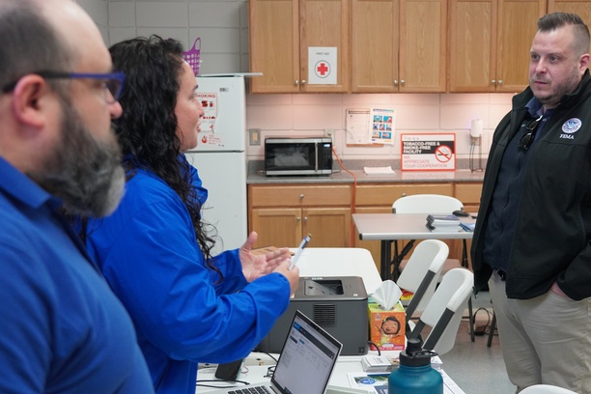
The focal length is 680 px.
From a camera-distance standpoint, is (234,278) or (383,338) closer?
(234,278)

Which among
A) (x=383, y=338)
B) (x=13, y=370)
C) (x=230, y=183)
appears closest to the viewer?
(x=13, y=370)

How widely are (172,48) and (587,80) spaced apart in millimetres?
1565

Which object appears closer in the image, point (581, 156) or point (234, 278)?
point (234, 278)

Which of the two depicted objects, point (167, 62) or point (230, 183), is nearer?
point (167, 62)

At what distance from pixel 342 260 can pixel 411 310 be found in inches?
31.1

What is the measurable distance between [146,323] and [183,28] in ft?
16.5

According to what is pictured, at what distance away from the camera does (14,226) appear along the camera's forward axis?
688 millimetres

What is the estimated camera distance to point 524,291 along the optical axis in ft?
7.71

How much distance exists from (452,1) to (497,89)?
820mm

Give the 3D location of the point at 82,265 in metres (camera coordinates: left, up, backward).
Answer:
(0.24, -0.08, -0.80)

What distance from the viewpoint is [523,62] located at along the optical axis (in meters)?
5.58

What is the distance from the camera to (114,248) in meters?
1.29

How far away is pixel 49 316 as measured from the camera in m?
0.70

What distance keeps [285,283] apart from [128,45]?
0.61 metres

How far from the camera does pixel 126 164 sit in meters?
1.42

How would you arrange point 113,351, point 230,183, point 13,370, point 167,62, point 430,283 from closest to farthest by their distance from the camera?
1. point 13,370
2. point 113,351
3. point 167,62
4. point 430,283
5. point 230,183

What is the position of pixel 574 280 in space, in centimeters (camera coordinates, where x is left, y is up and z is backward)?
(-94, -28, -225)

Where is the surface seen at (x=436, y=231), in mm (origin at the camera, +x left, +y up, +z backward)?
(-821, -199, -3913)

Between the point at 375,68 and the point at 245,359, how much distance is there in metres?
3.98

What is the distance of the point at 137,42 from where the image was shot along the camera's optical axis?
149 cm

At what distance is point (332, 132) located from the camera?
6.07m

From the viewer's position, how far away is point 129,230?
1.28 meters
